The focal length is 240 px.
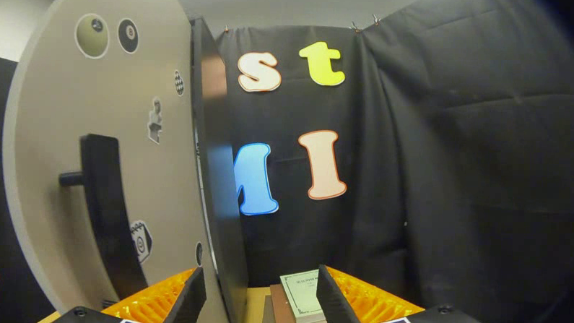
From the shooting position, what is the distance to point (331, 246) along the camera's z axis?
86.0 centimetres

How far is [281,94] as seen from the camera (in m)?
0.899

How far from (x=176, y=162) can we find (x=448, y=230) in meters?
0.796

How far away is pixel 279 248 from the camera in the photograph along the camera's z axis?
827 mm

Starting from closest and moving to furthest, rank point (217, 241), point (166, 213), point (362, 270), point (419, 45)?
point (166, 213)
point (217, 241)
point (419, 45)
point (362, 270)

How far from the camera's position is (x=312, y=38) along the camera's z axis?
3.161 feet

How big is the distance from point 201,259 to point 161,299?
0.261 metres

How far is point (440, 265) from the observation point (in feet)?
1.923

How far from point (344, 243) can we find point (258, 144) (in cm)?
56.3

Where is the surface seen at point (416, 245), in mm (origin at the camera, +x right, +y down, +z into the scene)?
(486, 333, 702)

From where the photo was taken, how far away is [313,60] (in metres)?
0.944

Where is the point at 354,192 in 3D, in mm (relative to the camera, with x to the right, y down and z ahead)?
(274, 137, 889)

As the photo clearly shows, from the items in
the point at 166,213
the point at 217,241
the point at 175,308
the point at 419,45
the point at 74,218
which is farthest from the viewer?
the point at 419,45

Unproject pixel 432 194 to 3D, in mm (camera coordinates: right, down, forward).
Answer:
(504, 118, 675)

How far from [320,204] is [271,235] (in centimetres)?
23.2

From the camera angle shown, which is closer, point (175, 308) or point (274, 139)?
point (175, 308)

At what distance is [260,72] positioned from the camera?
2.935 feet

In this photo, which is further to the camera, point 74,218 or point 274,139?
point 274,139

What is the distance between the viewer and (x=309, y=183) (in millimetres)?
868

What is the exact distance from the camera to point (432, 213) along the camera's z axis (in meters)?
0.663

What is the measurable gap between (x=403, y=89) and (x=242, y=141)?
675mm

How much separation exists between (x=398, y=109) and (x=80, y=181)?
952 mm

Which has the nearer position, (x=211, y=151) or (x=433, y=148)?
(x=211, y=151)
